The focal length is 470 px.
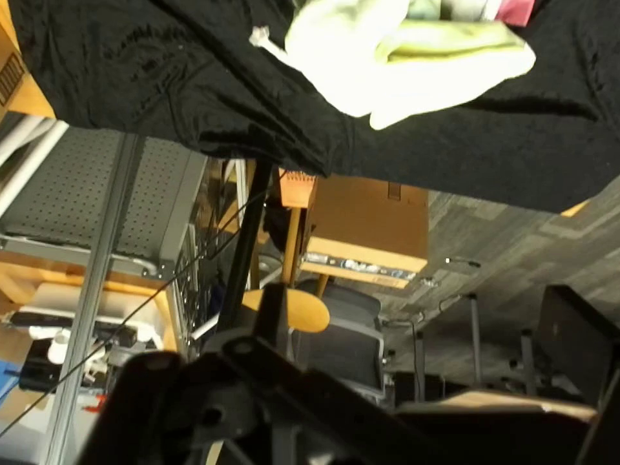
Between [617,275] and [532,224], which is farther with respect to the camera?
[617,275]

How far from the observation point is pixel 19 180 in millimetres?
1300

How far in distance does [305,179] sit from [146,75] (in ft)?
2.493

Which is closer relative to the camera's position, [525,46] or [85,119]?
[525,46]

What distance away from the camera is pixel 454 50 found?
0.475 m

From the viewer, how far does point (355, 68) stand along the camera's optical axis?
1.662 feet

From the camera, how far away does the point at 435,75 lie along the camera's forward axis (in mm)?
490

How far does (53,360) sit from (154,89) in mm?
1066

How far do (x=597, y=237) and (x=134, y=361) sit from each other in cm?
272.8

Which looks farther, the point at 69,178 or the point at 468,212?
the point at 468,212

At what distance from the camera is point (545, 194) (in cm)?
85.1

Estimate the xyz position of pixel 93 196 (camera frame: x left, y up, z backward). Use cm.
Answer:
(63.3, 10.7, -141.4)

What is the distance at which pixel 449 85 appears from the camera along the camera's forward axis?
1.637 feet

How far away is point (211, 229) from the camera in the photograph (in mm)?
1867

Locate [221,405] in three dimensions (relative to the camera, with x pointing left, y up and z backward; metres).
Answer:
(0.021, -0.041, -0.114)

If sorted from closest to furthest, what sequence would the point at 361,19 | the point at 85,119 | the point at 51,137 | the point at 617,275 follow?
the point at 361,19 → the point at 85,119 → the point at 51,137 → the point at 617,275

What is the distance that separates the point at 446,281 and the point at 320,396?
306.4cm

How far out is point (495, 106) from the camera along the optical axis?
2.278ft

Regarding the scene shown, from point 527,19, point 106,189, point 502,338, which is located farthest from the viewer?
point 502,338

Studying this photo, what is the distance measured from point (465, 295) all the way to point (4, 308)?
2.569 metres

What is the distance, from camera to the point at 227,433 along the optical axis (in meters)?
0.115

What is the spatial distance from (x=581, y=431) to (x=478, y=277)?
3.000 m

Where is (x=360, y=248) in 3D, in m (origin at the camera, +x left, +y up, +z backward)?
(-0.136, -0.043, -1.274)
